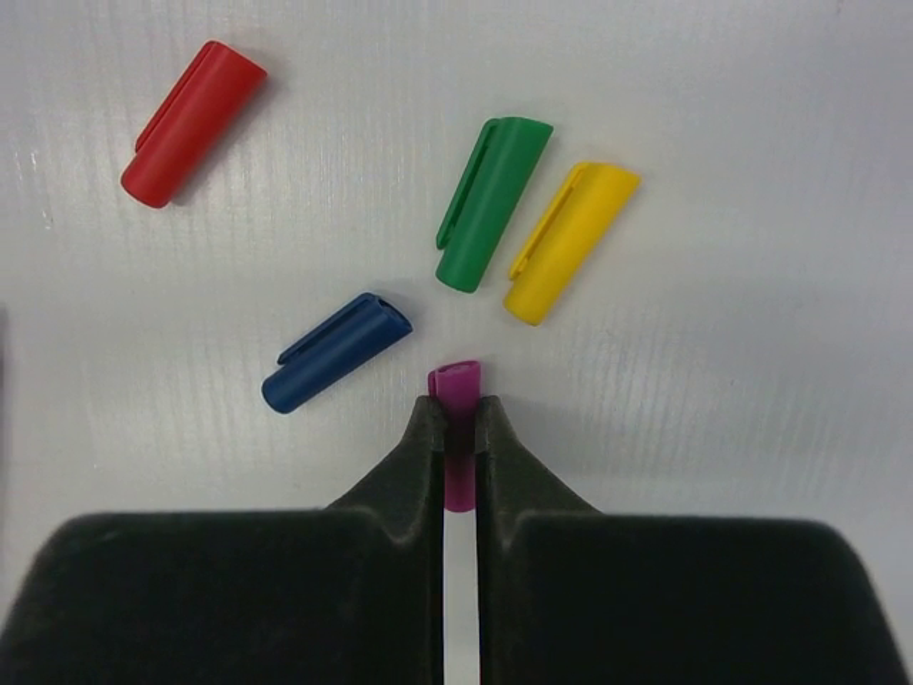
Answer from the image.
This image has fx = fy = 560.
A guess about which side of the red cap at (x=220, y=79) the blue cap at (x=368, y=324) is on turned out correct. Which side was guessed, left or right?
right

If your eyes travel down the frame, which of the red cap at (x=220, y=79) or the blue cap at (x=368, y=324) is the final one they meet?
the blue cap

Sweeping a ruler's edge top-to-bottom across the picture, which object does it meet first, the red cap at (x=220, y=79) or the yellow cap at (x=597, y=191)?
the red cap

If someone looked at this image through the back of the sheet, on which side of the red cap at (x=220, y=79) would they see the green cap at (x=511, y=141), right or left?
left

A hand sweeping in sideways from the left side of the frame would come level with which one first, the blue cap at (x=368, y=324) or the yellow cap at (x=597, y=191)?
the blue cap

